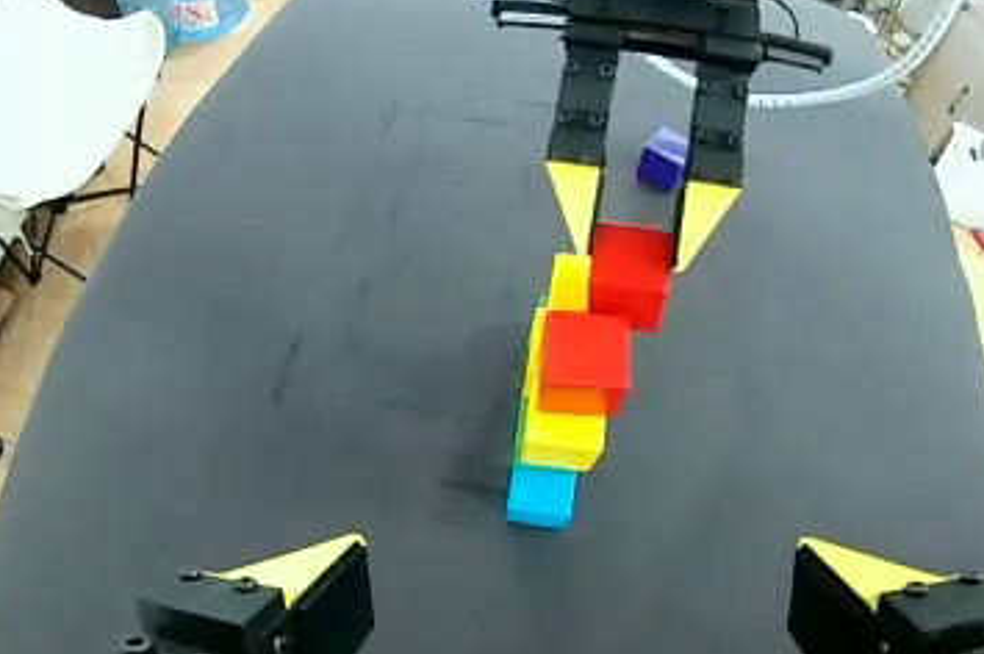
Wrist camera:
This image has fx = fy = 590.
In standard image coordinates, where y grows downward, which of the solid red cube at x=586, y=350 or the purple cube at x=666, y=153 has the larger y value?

The solid red cube

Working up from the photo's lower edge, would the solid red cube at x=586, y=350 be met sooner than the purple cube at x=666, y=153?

Yes

